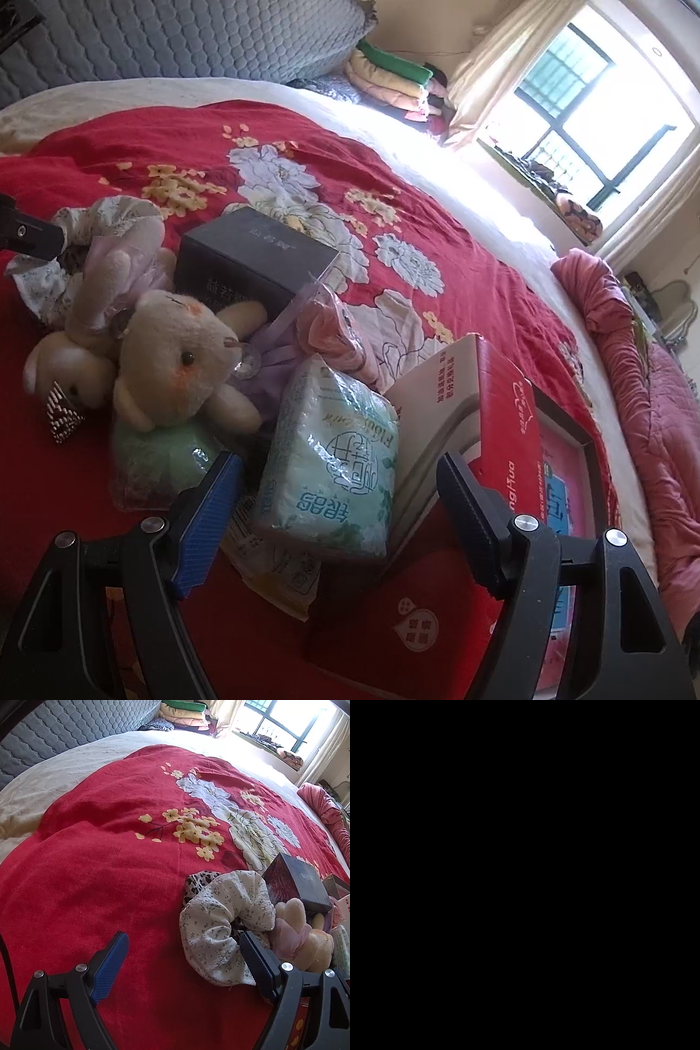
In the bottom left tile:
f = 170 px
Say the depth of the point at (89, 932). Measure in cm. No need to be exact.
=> 12
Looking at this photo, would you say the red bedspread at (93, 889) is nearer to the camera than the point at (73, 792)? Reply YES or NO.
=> YES
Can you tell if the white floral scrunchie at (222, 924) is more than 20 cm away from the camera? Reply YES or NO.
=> NO
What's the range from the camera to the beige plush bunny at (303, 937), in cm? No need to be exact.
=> 10
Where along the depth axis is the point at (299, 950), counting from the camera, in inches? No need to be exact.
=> 4
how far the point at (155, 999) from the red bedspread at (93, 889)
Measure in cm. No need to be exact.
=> 11
